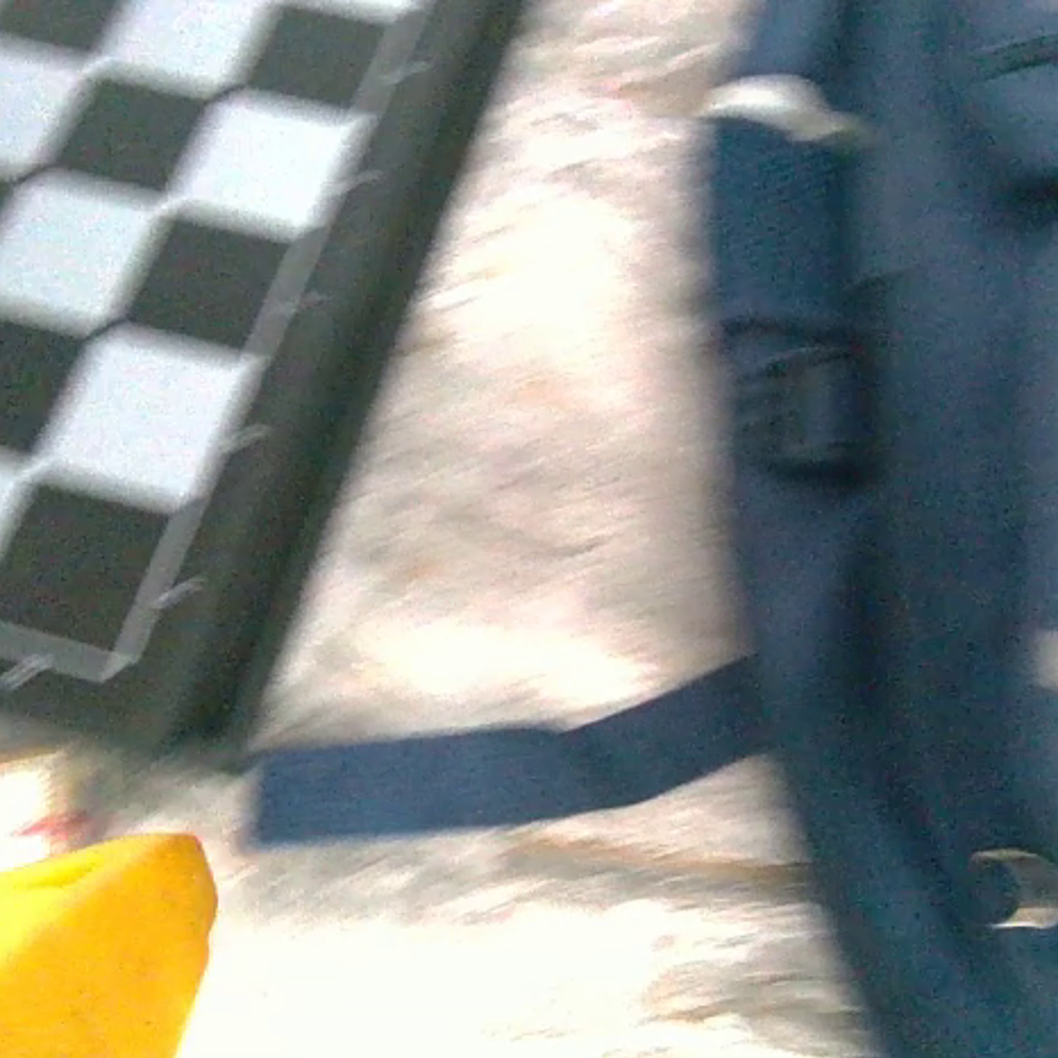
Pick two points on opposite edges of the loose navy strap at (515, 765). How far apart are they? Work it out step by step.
Actual span: about 13.1 cm
Edges: (256, 814), (756, 721)
Apparent span = sqrt((756 - 256)^2 + (814 - 721)^2) = 509 px
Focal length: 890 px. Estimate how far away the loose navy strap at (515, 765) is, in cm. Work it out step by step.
Distance = focal length * actual span / apparent span = 890 * 13.1 / 509 = 22.9 cm
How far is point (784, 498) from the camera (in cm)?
22.8
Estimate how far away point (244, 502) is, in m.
0.21
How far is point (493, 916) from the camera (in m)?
0.22
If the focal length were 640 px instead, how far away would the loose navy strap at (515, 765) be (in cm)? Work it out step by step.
Distance = focal length * actual span / apparent span = 640 * 13.1 / 509 = 16.5 cm
